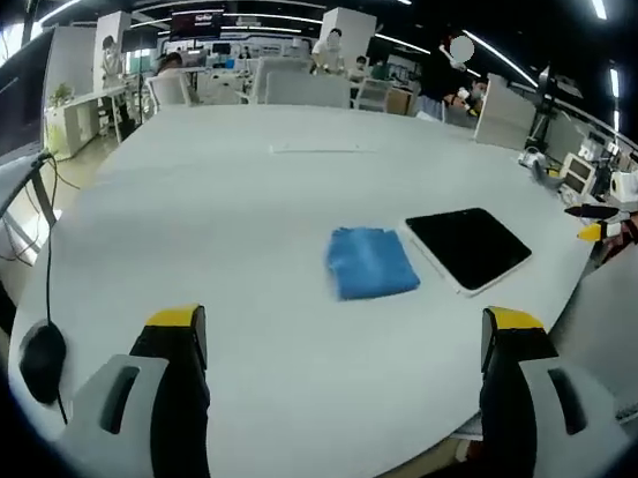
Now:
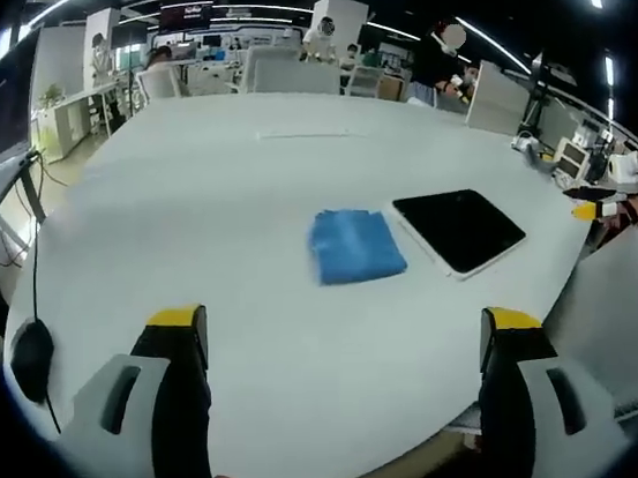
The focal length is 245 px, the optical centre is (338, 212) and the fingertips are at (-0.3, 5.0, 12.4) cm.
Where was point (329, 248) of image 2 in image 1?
[346, 265]
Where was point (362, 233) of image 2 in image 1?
[377, 250]
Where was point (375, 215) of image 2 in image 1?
[389, 233]
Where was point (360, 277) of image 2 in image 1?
[375, 293]
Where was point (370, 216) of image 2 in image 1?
[385, 234]
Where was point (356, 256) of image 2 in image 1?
[372, 273]
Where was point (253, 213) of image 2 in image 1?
[268, 228]
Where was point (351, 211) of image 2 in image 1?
[366, 229]
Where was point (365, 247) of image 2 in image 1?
[380, 264]
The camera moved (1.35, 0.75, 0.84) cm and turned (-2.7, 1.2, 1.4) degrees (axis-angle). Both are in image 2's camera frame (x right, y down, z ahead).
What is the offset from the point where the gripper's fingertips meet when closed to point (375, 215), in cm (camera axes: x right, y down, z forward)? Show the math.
Same point in image 1: (389, 233)
Lens distortion: small
Without the rotation = (389, 233) rotated by (2.7, -1.2, -1.4) degrees = (384, 220)
Shift in x = 384 − 375 = 9 px, too small to triangulate
Depth ≈ 32.3 cm
Right of the camera = (x − centre x) × depth ÷ focal length = (375 − 338) × 32.3 ÷ 245 = 4.9 cm
Down from the camera = (y − centre y) × depth ÷ focal length = (215 − 212) × 32.3 ÷ 245 = 0.4 cm
From the fingertips = (right, down, depth) − fingertips = (4.9, 0.4, 32.3) − (-0.3, 5.0, 12.4) = (5.2, -4.6, 19.9) cm
If I closed now, would that point be between the fingertips? no
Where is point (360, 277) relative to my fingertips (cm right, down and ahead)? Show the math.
Same point in image 1: (375, 293)
Lens distortion: too large to triangulate
Depth ≈ 25.0 cm
Right of the camera ≈ 2.3 cm
Down from the camera ≈ 6.8 cm
From the fingertips = (right, down, depth) − fingertips = (2.3, 6.8, 25.0) − (-0.3, 5.0, 12.4) = (2.6, 1.8, 12.6) cm
If I closed now, would that point be between the fingertips? no
